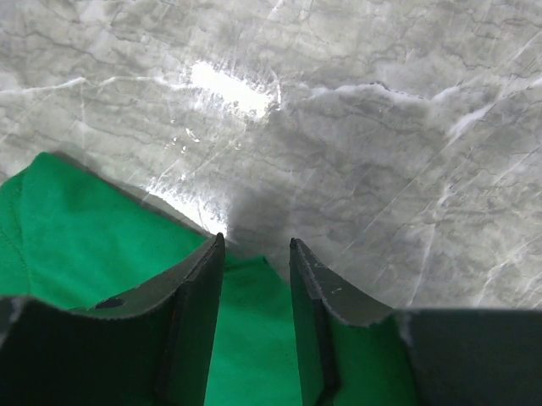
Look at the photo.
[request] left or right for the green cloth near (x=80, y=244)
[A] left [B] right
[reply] A
